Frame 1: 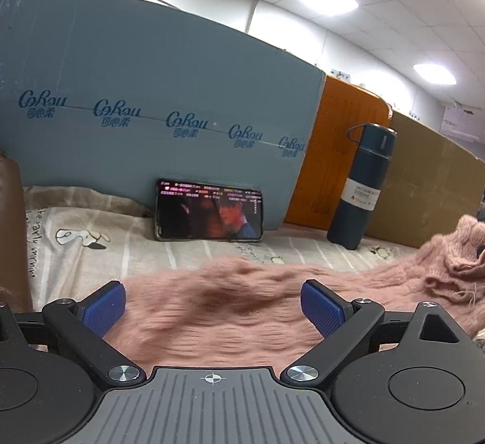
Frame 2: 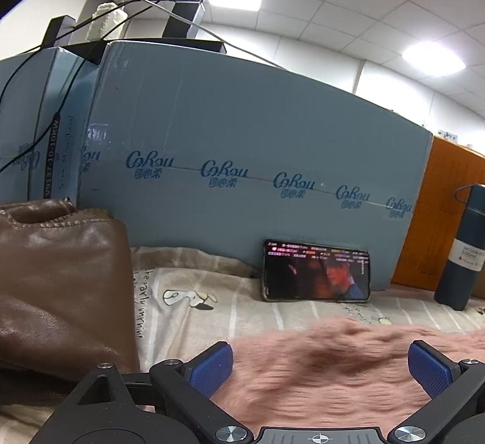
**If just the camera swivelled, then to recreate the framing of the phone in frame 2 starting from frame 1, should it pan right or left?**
Left

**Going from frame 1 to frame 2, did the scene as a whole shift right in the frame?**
Yes

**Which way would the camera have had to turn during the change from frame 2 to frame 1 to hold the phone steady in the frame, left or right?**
Left

